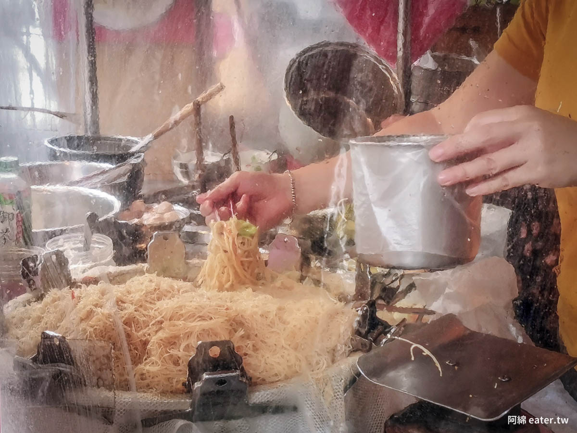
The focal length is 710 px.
What's the range from the camera to the stainless steel pot near x=409, y=206 in m?
0.88 m
Judging by the image, how wide do you think the large metal lid near x=341, y=89 is in m?
0.16 m
width of the stainless steel pot near x=409, y=206 in m?
0.15 m
